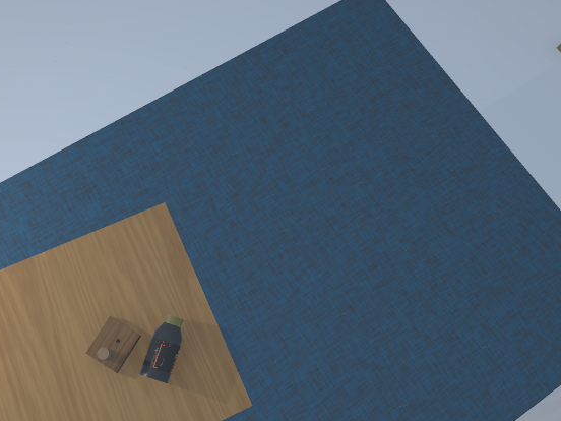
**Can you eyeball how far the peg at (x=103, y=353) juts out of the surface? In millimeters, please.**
55 mm

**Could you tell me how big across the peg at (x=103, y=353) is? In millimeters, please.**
17 mm

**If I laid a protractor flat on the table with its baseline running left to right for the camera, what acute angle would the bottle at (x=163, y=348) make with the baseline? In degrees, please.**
74 degrees

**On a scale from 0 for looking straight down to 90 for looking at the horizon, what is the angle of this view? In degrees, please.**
18 degrees

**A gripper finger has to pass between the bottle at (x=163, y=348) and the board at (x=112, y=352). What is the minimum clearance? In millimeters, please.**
22 mm

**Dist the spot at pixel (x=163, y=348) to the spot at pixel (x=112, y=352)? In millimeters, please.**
79 mm

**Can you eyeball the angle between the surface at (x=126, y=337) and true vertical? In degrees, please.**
90 degrees

